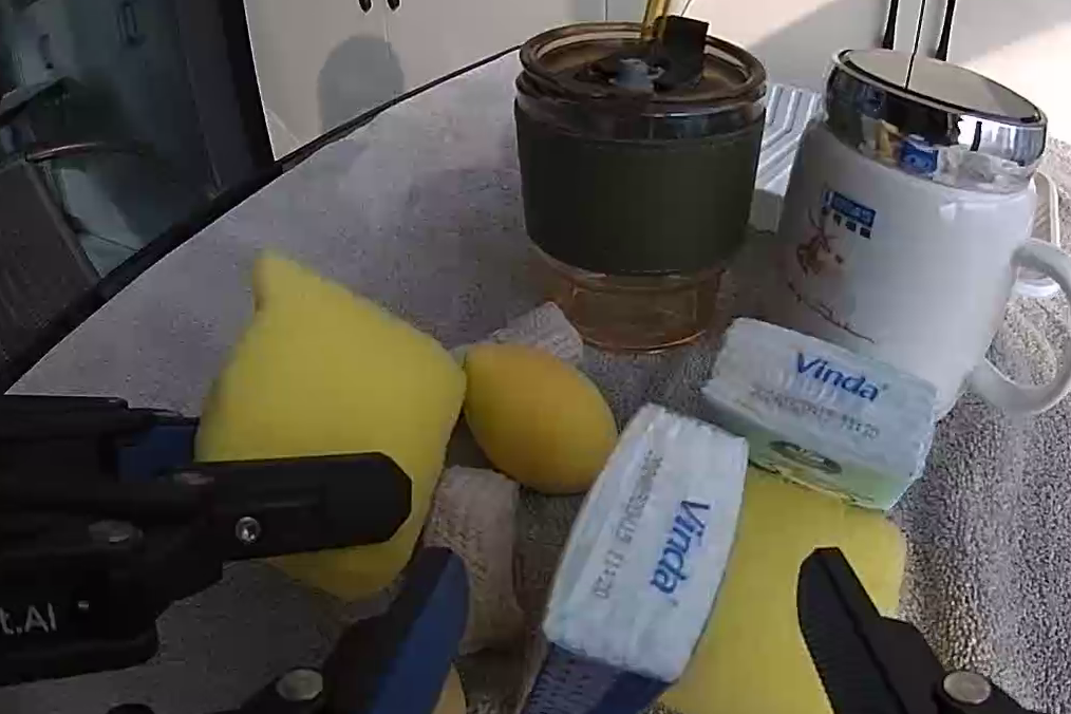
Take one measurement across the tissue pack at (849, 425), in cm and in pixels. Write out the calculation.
Real size: about 5.2 cm
Endpoints: (710, 375), (927, 454)
Apparent size = sqrt((927 - 710)^2 + (454 - 375)^2) = 231 px
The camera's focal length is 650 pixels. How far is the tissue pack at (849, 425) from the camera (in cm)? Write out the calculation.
Depth = focal length * real size / apparent size = 650 * 5.2 / 231 = 14.6 cm
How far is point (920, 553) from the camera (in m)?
0.19
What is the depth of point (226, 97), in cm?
101.9
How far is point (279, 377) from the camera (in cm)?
12.6
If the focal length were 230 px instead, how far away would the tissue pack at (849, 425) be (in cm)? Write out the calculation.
Depth = focal length * real size / apparent size = 230 * 5.2 / 231 = 5.2 cm
